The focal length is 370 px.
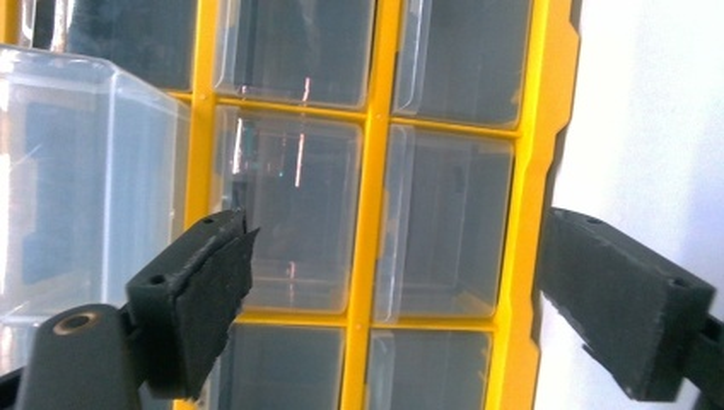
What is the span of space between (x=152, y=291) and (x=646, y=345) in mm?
91

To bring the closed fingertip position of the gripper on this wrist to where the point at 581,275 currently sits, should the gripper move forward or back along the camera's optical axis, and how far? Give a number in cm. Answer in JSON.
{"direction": "back", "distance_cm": 2.6}

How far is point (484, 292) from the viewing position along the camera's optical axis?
0.777ft

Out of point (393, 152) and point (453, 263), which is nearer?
point (393, 152)

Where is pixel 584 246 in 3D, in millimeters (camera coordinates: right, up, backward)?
(52, -10, -86)

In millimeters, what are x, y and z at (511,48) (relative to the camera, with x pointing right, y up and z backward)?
(90, 95, -223)

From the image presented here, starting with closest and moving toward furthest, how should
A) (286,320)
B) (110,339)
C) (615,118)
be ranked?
1. (110,339)
2. (615,118)
3. (286,320)

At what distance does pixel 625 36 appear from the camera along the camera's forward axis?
0.183 metres

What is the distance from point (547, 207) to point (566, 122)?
0.173ft

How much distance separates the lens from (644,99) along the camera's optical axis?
17.0 centimetres

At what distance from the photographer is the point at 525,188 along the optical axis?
222mm

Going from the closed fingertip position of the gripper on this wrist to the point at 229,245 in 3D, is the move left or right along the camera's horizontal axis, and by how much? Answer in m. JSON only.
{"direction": "left", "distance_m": 0.040}

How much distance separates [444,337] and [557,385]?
68mm

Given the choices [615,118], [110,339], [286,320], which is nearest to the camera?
[110,339]

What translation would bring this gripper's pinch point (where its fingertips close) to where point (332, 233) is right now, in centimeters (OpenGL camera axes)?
(-2.7, -0.9, -10.6)

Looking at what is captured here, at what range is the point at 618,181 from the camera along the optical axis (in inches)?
7.11

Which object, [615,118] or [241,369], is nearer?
[615,118]

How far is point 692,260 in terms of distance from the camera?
0.144 meters

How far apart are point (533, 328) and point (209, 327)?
0.730 ft

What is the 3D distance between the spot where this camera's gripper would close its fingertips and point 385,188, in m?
0.101

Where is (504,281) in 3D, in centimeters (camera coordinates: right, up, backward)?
(9.0, -4.8, -23.4)

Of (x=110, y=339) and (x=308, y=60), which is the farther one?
(x=308, y=60)

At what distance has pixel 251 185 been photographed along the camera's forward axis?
210 mm

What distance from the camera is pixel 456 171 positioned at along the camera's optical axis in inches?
8.95

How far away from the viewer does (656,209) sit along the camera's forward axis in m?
0.160

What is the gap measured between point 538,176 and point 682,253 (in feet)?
0.280

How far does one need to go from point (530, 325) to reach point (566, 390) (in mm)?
38
